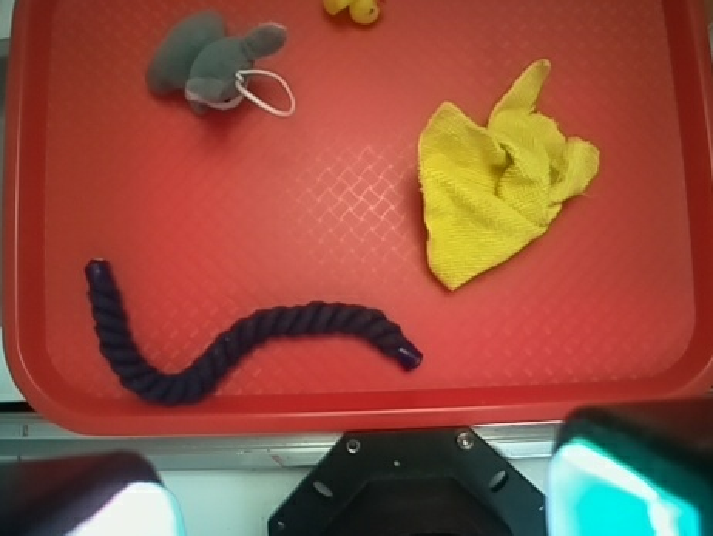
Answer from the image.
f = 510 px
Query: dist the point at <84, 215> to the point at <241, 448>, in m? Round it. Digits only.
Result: 0.15
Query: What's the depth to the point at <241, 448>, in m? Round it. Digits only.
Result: 0.26
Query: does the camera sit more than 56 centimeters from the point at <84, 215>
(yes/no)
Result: No.
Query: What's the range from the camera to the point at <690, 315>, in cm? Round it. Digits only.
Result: 27
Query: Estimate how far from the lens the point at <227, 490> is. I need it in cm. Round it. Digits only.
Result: 26
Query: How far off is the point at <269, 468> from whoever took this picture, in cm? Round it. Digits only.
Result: 26
